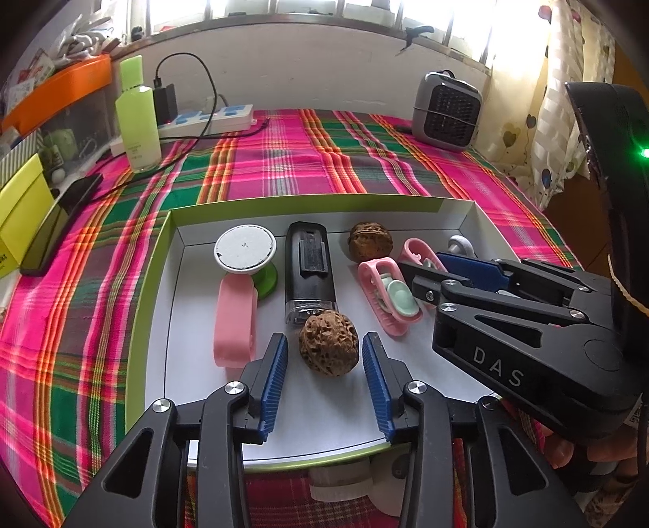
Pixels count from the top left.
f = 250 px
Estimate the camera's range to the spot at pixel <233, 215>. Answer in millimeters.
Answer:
155 millimeters
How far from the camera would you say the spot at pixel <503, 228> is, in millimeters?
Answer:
232 millimeters
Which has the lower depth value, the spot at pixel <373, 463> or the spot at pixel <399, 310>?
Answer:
The spot at pixel <373, 463>
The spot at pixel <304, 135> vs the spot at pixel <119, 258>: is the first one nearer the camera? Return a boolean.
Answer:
False
